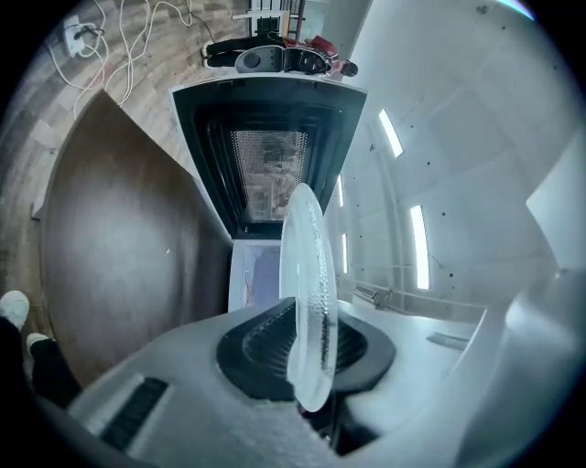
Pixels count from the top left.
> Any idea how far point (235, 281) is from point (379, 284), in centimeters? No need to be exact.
~393 centimeters.
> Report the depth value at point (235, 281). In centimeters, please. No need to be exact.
~34 centimeters.
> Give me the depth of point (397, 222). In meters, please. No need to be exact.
~2.87 meters.
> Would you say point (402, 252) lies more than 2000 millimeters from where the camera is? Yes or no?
Yes.
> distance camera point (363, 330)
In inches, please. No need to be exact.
~2 inches.
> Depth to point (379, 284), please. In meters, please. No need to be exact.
~3.22 meters.
